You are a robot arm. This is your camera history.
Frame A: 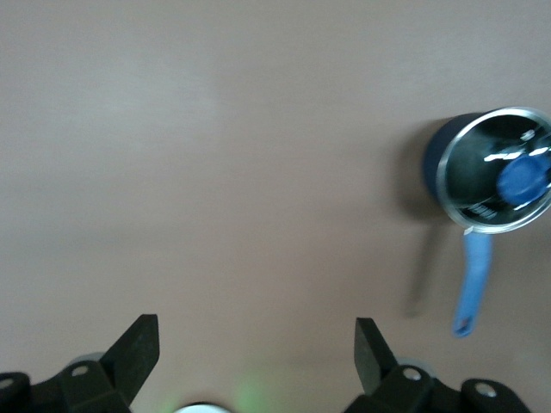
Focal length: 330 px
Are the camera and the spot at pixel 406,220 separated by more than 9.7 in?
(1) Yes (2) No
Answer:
1
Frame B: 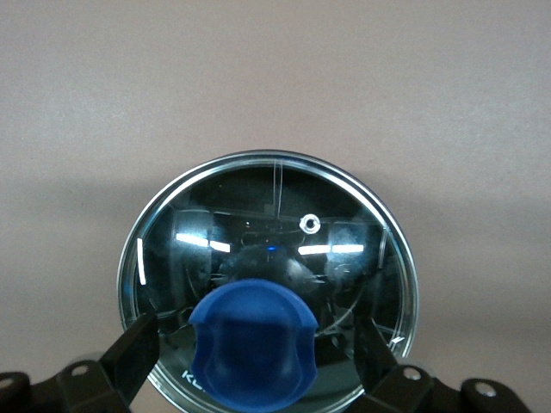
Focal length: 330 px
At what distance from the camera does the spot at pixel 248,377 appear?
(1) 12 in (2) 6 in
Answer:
2
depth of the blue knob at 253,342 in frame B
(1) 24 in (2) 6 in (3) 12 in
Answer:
2
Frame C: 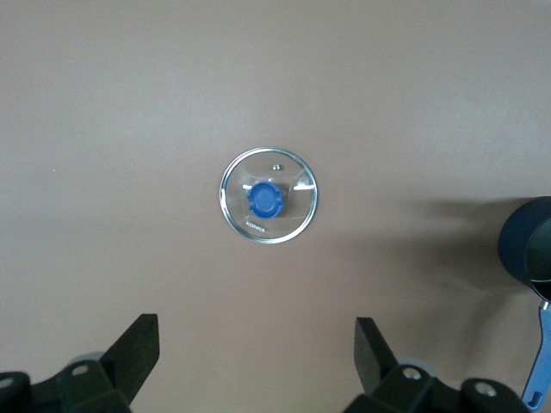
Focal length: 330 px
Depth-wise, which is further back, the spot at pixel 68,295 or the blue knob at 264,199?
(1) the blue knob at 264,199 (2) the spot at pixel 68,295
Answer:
2
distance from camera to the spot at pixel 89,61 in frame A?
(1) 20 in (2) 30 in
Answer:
1
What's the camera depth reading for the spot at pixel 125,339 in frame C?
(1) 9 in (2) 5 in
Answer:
2
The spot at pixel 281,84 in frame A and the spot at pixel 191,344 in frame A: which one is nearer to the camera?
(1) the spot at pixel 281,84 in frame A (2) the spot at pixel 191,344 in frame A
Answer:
1
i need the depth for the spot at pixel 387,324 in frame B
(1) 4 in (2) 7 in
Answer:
2
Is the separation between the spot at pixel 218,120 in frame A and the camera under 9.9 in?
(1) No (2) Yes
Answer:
1
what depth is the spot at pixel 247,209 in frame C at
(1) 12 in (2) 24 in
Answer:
2
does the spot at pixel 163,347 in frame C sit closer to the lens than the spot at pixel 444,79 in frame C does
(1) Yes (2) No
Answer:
2
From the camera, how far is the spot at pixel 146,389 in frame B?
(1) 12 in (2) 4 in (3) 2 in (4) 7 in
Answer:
1
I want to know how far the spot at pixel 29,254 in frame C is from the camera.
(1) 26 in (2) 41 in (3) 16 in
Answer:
1
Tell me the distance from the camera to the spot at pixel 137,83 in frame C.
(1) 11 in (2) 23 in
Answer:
2
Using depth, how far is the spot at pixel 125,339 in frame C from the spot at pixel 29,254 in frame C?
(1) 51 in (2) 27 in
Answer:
2
